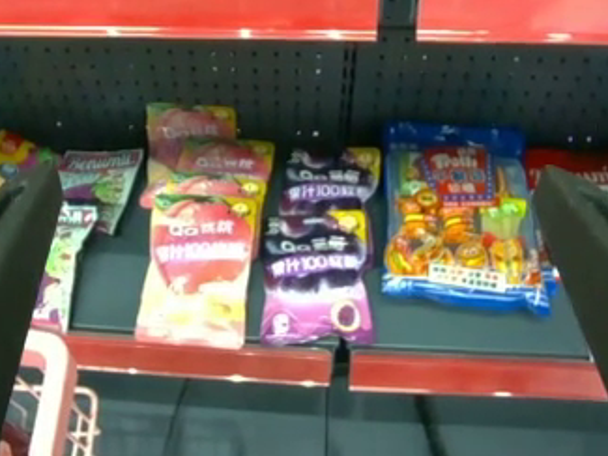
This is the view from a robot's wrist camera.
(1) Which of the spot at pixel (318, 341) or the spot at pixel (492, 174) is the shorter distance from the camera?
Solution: The nearer one is the spot at pixel (318, 341).
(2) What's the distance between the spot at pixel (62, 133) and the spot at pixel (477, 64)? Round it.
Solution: The distance is about 0.52 metres.
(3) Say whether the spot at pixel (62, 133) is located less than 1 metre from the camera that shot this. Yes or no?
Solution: Yes.
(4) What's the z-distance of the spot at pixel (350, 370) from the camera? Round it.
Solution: 0.61 metres.
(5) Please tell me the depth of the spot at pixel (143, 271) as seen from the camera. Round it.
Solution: Roughly 0.65 metres from the viewpoint.
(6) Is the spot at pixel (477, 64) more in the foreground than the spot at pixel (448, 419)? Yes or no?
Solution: Yes.
